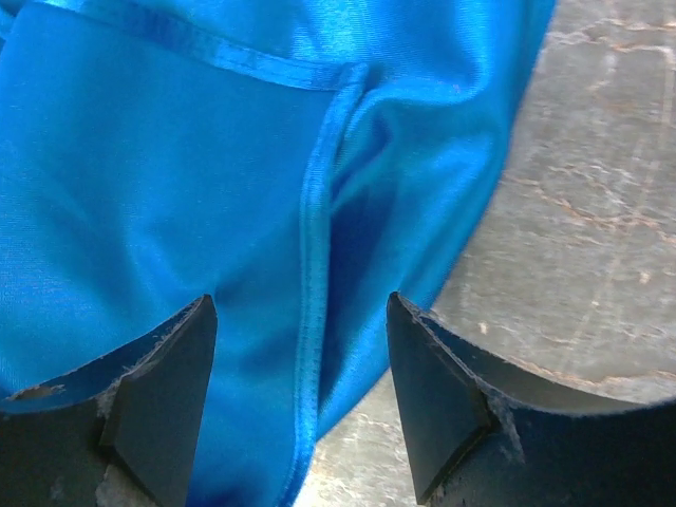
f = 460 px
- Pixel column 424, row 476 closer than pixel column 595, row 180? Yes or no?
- yes
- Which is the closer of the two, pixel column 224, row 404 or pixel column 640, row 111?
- pixel column 640, row 111
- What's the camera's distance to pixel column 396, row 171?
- 161 mm
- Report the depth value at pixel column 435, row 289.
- 171 mm
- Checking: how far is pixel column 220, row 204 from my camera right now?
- 169 mm
